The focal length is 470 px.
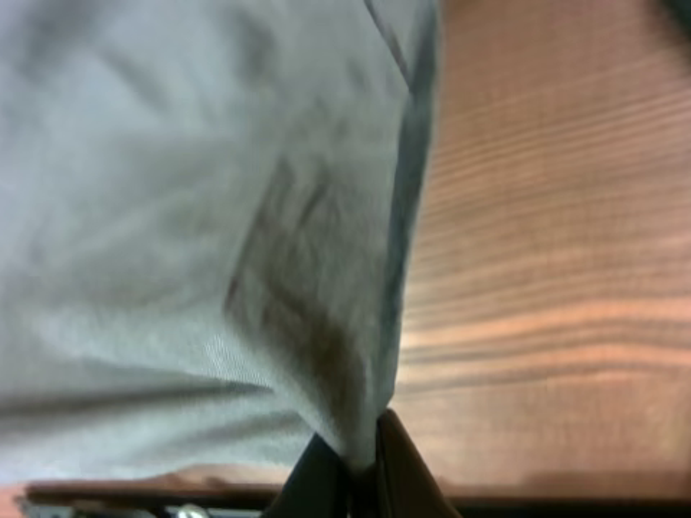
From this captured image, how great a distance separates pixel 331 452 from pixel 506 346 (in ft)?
0.69

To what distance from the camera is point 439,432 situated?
297 millimetres

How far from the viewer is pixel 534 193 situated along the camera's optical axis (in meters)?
0.22

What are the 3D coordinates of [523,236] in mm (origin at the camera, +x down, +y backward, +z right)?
(-11, -232, 89)

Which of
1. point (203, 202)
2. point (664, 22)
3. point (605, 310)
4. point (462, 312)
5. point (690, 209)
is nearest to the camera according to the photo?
point (664, 22)

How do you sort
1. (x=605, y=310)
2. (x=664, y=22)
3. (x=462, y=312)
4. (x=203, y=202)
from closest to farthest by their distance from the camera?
1. (x=664, y=22)
2. (x=605, y=310)
3. (x=462, y=312)
4. (x=203, y=202)

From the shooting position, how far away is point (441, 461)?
0.31 m

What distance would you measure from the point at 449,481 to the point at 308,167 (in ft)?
0.74

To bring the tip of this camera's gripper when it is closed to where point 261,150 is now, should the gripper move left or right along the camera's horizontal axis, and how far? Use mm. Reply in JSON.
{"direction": "left", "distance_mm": 48}

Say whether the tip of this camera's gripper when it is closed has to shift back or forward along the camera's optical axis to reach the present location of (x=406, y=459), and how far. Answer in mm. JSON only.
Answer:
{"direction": "back", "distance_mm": 27}

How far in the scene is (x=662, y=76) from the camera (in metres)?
0.19

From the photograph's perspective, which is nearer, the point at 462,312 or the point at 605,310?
the point at 605,310

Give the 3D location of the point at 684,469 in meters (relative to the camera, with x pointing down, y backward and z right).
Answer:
(0.114, -0.245, 0.184)

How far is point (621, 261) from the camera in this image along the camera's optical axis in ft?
0.72

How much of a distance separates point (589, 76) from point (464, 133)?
58 mm

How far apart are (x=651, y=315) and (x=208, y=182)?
0.25 metres

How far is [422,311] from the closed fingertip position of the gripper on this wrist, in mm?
179

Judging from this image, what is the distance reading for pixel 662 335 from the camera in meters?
0.22

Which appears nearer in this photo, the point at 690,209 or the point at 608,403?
the point at 690,209

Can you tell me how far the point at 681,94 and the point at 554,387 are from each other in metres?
0.16

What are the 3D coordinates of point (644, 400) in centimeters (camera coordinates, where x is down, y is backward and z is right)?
(7.5, -24.0, 15.7)

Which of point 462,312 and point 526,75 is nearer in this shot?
point 526,75

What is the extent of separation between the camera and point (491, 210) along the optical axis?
0.764 ft

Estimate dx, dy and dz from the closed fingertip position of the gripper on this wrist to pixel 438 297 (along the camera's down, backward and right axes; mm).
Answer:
(-13, -167, 50)

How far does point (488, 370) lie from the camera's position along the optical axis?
26.7 cm

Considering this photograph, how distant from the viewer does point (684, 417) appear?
235mm
